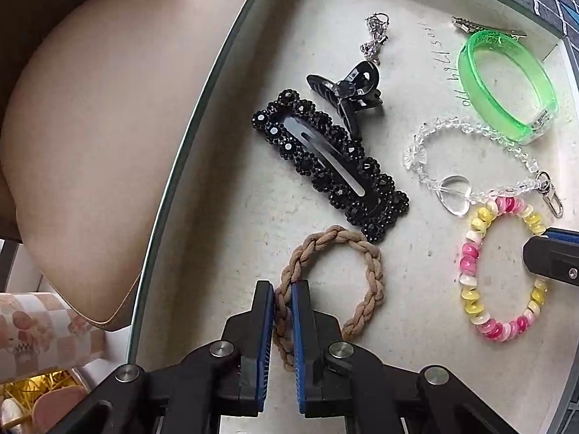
<question>Report the longest visible dimension of the black beaded clip near [323, 153]. Give it in m.</question>
<answer>roughly 0.081 m</answer>
<question>Checking: how far is the black beaded clip near [323, 153] from my camera right now in m?</question>
<answer>roughly 0.134 m</answer>
